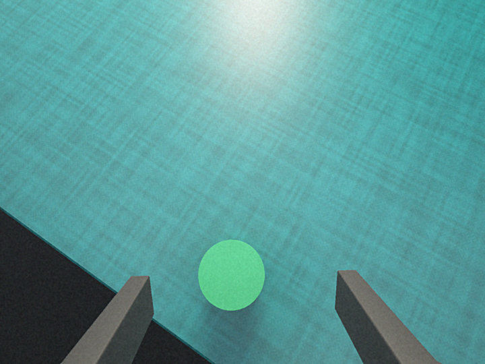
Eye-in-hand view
Where along the depth axis is the cylinder at (x=231, y=275), counting from the camera (m)? No need to be exact.
Estimated at 0.13 m.
how far away is the spot at pixel (x=224, y=321) from the camera in this shot
Answer in m. No need to be exact.
The camera is 0.15 m from the spot at pixel (x=224, y=321).
is the spot at pixel (x=430, y=120) further away than 0.09 m from cam
yes
The spot at pixel (x=85, y=200) — depth (m)? No need to be exact.
It's roughly 0.18 m from the lens.
Work out how far the spot at pixel (x=60, y=332) is from the camera's viewpoint. Answer in m. No need to be exact.
Looks like 0.49 m.
How much distance separates the camera from the spot at pixel (x=175, y=315) (m)? No need to be exact.
Looks like 0.16 m.
Report the depth difference of the spot at pixel (x=38, y=241) with respect to the spot at pixel (x=259, y=33). Answer in m. No need to be exact.
Close to 0.58 m.
Please estimate how far the cylinder at (x=231, y=275) lies from the spot at pixel (x=38, y=241). Answer in m. No need to be exact.
It comes to 0.94 m.
